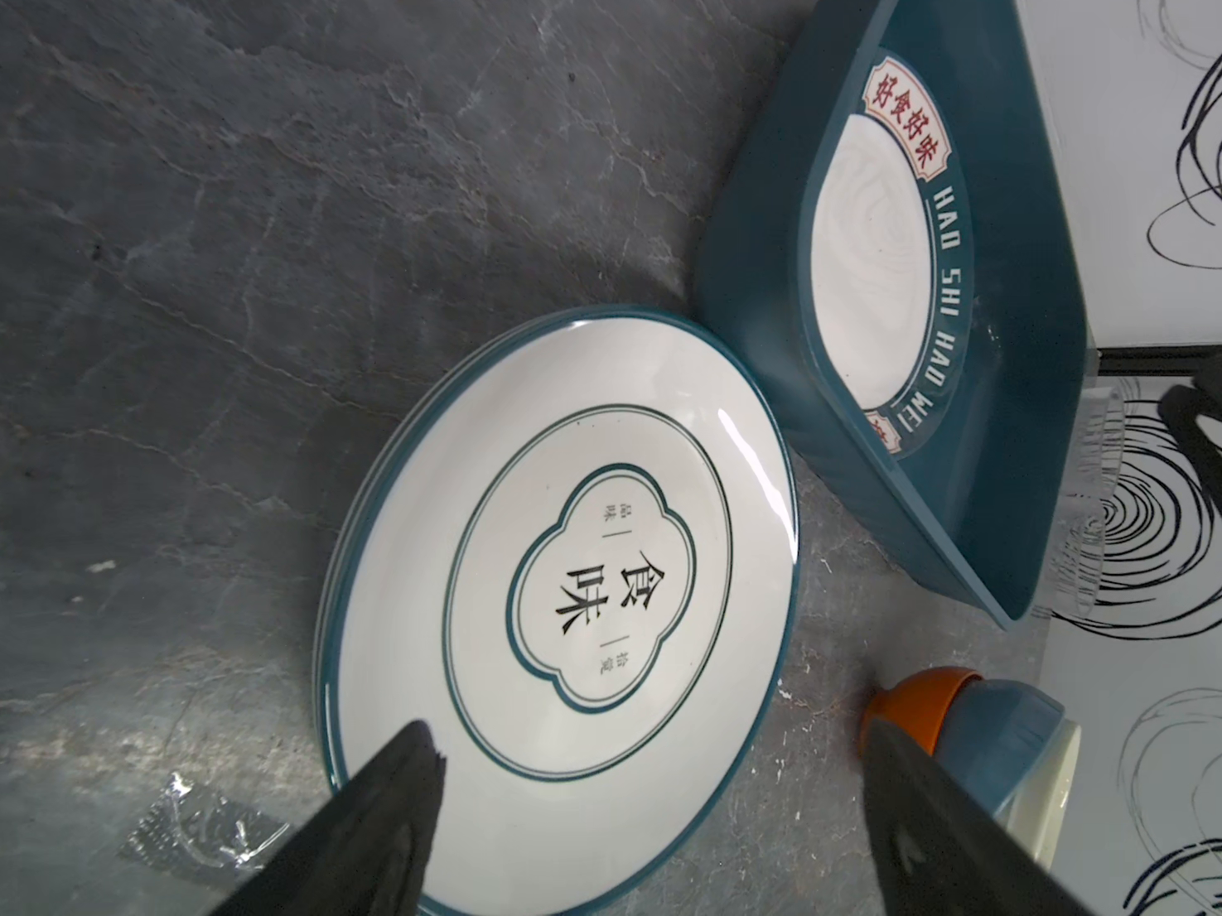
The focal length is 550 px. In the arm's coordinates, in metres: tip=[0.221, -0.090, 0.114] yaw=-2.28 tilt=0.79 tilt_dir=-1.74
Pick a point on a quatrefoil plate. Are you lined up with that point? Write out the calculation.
Quatrefoil plate: pixel (560, 577)
Spot straight below the gripper: (443, 591)
Offset right in the picture ~ 0.043 m
Offset up in the picture ~ -0.009 m, after correcting for the viewing angle (in raw pixels, the point is above the landing spot)
Picture right, in the arm's axes = (cos(yaw), sin(yaw)) = (cos(-2.28), sin(-2.28)) = (-0.651, -0.759)
Picture up, in the arm's axes = (-sin(yaw), cos(yaw)) = (0.759, -0.651)
Move = offset right * picture right + offset up * picture up = 0.043 * (-0.651, -0.759) + (-0.009) * (0.759, -0.651) = (-0.035, -0.027) m
New position = tip + move = (0.221, -0.090) + (-0.035, -0.027) = (0.186, -0.117) m
Length of the move = sqrt((-0.035)**2 + (-0.027)**2) = 0.044 m
Lined up (within 0.02 m)? 0.044 >= 0.02, so no
